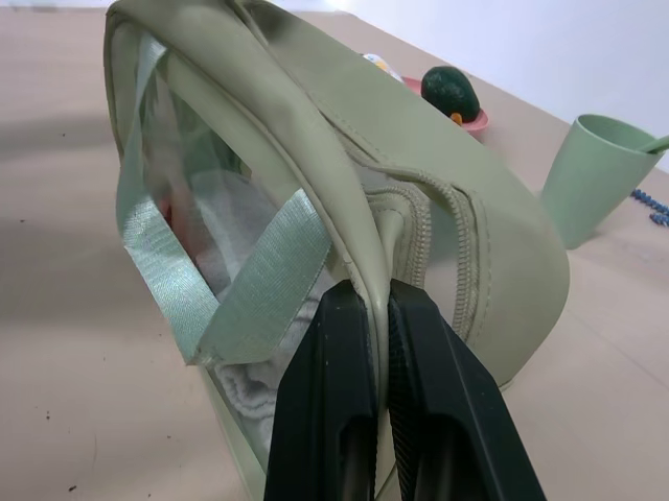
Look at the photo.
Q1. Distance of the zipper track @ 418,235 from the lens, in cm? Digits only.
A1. 9.9

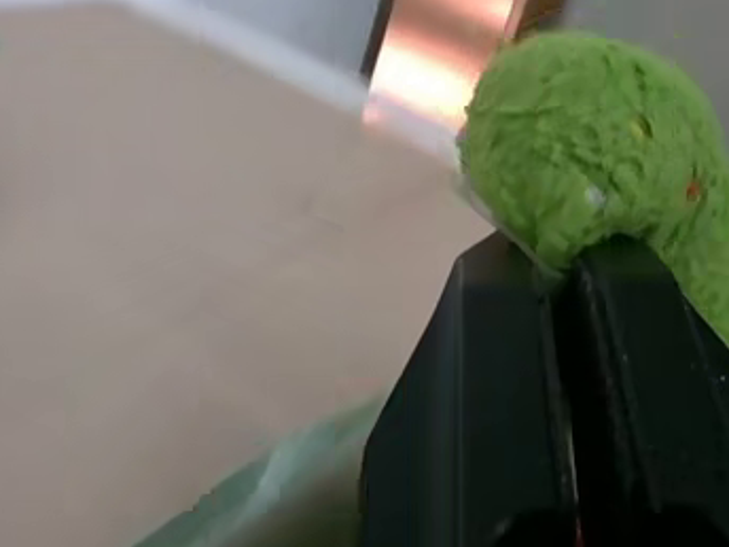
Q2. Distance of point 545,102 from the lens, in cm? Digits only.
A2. 8.6

